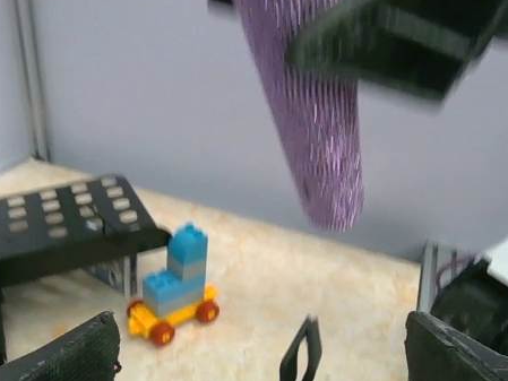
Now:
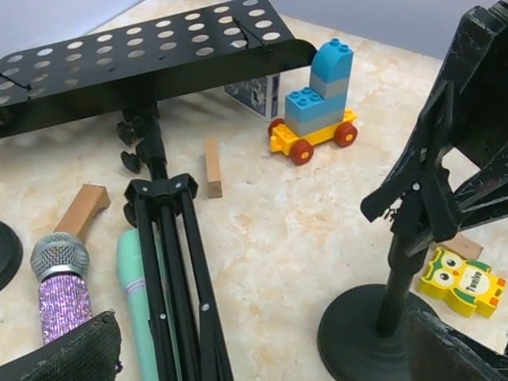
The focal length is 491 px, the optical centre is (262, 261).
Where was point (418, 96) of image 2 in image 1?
[276, 268]
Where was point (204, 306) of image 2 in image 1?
out of view
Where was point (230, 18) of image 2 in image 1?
[88, 199]
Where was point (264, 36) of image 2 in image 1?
[121, 219]
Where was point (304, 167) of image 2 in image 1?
[166, 350]
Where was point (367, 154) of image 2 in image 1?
[231, 331]
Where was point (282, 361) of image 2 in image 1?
out of view
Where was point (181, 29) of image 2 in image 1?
[35, 209]
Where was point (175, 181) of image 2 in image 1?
out of view
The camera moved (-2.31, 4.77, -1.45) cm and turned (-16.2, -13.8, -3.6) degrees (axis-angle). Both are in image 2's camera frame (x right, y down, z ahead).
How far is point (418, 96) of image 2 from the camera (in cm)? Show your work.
In image 1: (276, 268)
Lens distortion: small
With the camera's turn undone = (276, 268) rotated by (16.2, 13.8, 3.6) degrees = (405, 128)
Shift in y = 128 - 96 = 32 px
Pixels from centre = 128 - 261 = -133 px
Depth = (focal length × move down - pixels from centre × move ahead) / shift = (491 × 4.77 - (-133) × (-1.45)) / 32 = (2342.07 - 192.85) / 32 = 2149.22 / 32 = 67.2 cm
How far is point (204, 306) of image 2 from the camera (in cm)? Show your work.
In image 1: out of view, so can't triangulate
Estimated depth ≈ 37.2 cm
